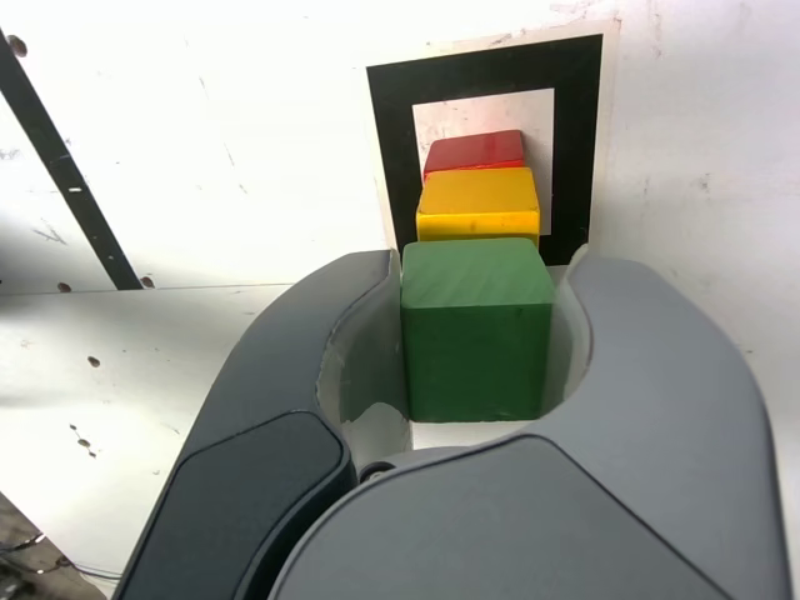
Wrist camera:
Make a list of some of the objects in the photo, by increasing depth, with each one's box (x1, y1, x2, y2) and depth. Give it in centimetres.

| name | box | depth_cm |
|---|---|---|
| yellow cube | [416, 168, 540, 245] | 16.5 |
| red cube | [424, 130, 525, 180] | 20.2 |

